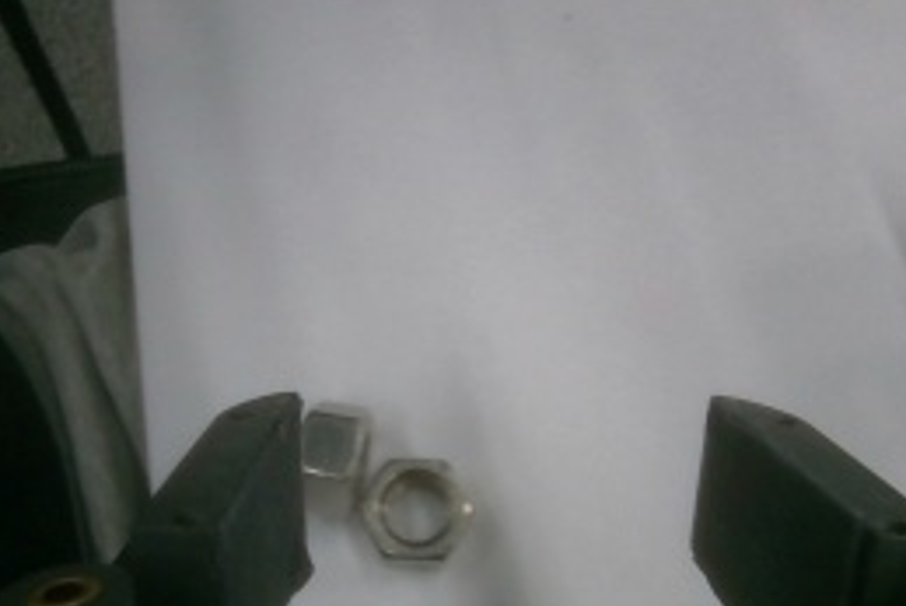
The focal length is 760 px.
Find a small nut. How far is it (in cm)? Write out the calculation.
Position in the image: (334, 429)
Opposite edges: (335, 404), (335, 478)
Size in pixels = 478 − 404 = 74 px
Real size ≈ 1.5 cm
Depth = focal length × real size ÷ size in pixels = 760 × 1.5 ÷ 74 = 15.4 cm
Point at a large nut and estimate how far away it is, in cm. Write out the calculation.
Position in the image: (414, 506)
Opposite edges: (362, 509), (470, 509)
Size in pixels = 470 − 362 = 108 px
Real size ≈ 2.2 cm
Depth = focal length × real size ÷ size in pixels = 760 × 2.2 ÷ 108 = 15.5 cm
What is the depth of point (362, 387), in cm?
17.2
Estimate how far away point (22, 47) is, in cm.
31.6
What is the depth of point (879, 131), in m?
0.20
